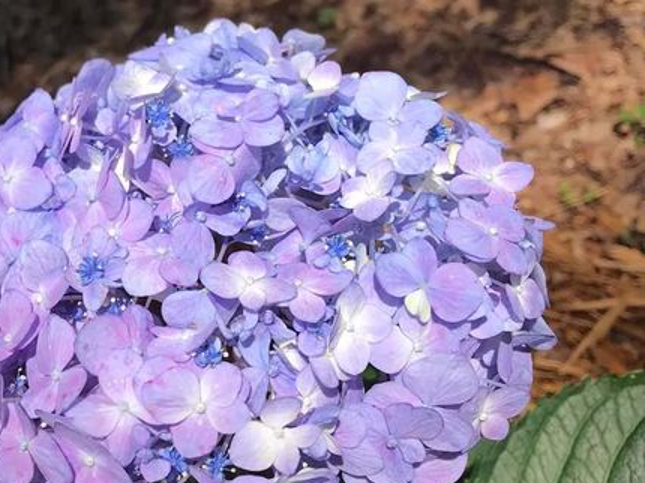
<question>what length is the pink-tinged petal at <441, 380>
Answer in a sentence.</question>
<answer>I make the pink-tinged petal at <441, 380> about 2.1 centimetres.</answer>
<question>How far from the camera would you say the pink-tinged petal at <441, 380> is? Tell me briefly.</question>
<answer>About 44.4 centimetres.</answer>
